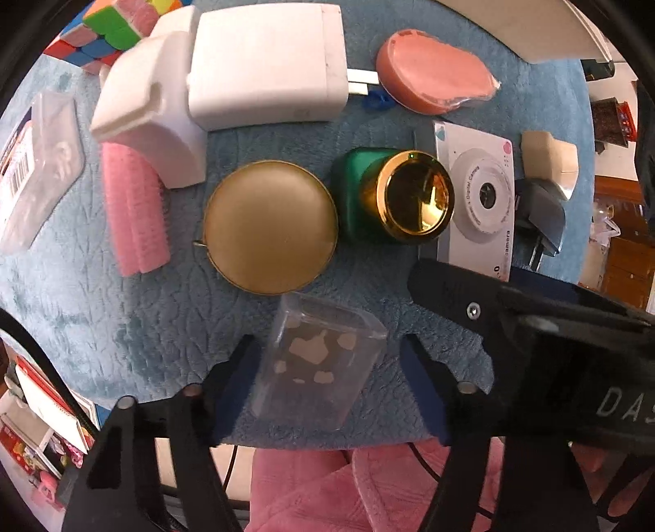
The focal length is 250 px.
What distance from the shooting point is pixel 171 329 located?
0.109m

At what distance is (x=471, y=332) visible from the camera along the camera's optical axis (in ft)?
0.485

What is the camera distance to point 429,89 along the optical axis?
0.087 metres

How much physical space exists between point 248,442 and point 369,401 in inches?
3.46

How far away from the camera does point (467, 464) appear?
0.143ft

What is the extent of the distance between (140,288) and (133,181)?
0.053 meters

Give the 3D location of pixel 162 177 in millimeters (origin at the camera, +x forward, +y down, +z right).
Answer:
(85, -41, -71)

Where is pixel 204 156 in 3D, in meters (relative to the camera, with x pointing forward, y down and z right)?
(0.091, -0.051, -0.053)

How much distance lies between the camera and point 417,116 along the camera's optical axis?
0.339ft

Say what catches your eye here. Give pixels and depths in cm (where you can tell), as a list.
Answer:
- white charger (266, 61): 6.1 cm
- clear plastic case (319, 364)
- gold round compact (269, 227): 9.3 cm
- round blue mat (122, 319): 10.1 cm
- pink roller (135, 213): 8.1 cm

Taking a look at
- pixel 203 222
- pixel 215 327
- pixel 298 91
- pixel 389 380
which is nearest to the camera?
pixel 298 91

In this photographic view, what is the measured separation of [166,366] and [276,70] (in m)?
0.149

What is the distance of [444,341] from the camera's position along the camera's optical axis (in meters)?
0.144

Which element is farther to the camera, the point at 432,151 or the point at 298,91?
the point at 432,151

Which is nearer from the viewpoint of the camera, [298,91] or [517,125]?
[298,91]

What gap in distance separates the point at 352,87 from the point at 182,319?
0.445 feet

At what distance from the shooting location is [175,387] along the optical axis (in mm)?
118

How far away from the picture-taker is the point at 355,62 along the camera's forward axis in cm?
9.0
